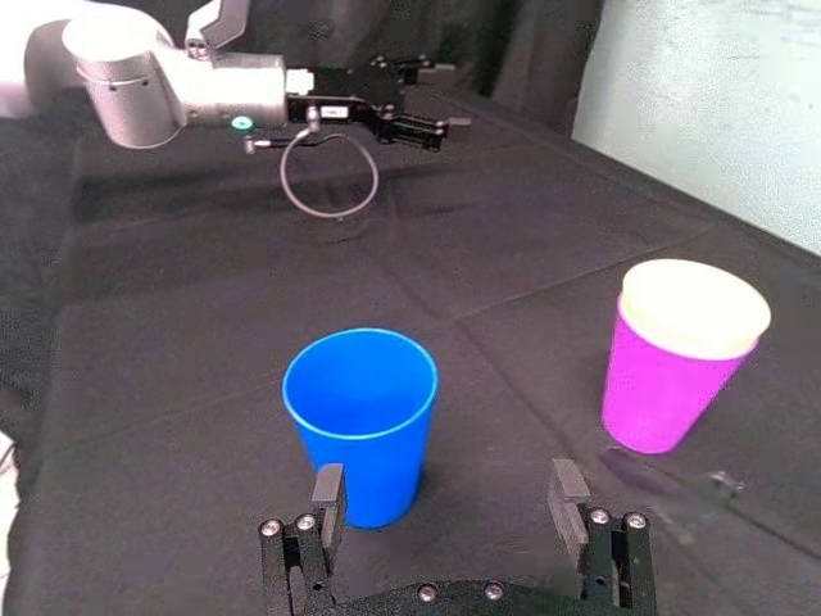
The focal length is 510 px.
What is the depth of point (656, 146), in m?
0.873
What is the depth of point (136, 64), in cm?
35.7
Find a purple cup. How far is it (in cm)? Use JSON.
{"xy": [671, 359], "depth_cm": 22.7}
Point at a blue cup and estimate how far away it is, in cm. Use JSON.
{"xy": [361, 388], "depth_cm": 25.2}
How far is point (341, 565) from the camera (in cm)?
23.0
